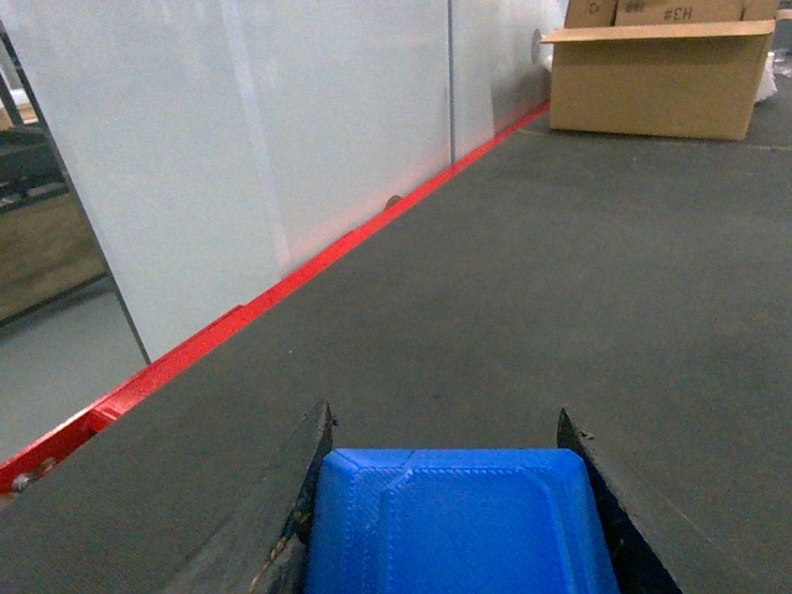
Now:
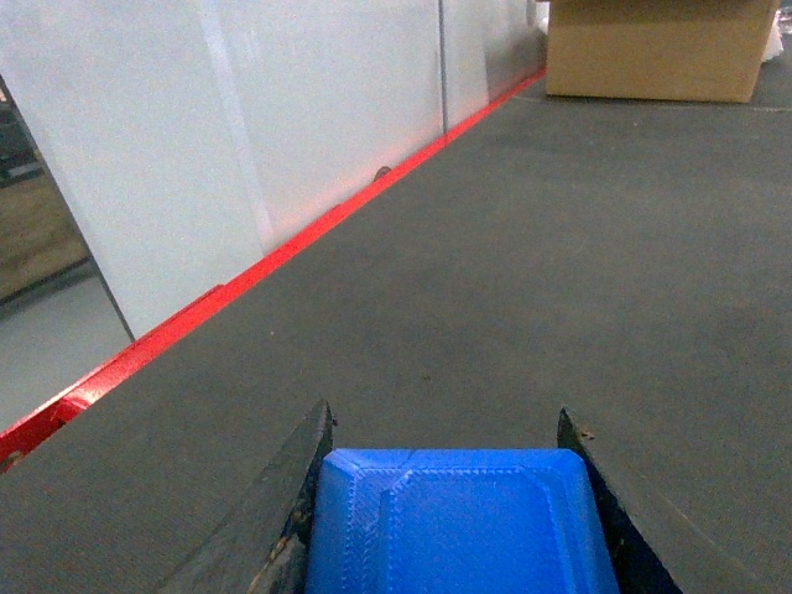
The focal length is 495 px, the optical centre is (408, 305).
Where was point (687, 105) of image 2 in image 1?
[684, 141]
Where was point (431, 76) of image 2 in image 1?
[440, 110]
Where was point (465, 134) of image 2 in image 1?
[472, 165]
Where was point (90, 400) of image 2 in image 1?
[120, 411]
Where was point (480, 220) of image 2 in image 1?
[486, 248]
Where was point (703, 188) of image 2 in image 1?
[699, 222]
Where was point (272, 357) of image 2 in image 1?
[290, 373]
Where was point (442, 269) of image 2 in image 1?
[450, 294]
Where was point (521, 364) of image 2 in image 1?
[525, 385]
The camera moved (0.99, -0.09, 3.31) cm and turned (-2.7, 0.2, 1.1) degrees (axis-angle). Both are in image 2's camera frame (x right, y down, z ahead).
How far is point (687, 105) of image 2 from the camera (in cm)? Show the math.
Match in image 1: (684, 141)
Lens distortion: small
With the camera's turn undone = (684, 141) rotated by (2.7, -0.2, -1.1) degrees = (683, 110)
Disparity in y = 110 - 105 = 5 px, too small to triangulate
Estimated depth ~ 110.9 cm
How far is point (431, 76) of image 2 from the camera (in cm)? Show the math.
Match in image 1: (440, 110)
Lens distortion: small
With the camera's turn undone = (440, 110) rotated by (2.7, -0.2, -1.1) degrees = (435, 82)
Disparity in y = 82 - 76 = 6 px, too small to triangulate
Estimated depth ~ 101.9 cm
